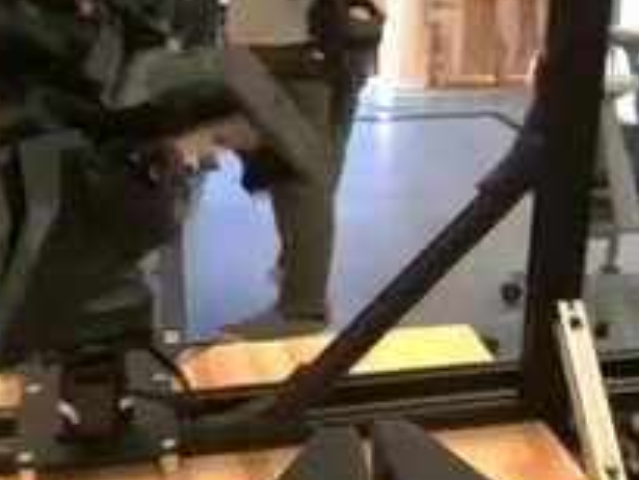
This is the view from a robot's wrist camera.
Determine whether the surface at (497, 182) is located at a distance greater than 15 inches from the camera. (yes/no)
Answer: yes
Are the camera and the surface at (38, 4) more than 8.4 inches apart? (yes/no)
Answer: yes
Check whether the surface at (565, 450) lies at a greater depth than the surface at (384, 151). (yes/no)
Answer: no
Give the depth of the surface at (462, 235) relative to the camera. Give it in inches.
Answer: around 30.1 inches
Camera-to-surface at (571, 356) range? Give it in inches.
Answer: around 30.9 inches
How far from the camera would you say the surface at (188, 35) is? Give it in inches.
Answer: around 15.2 inches
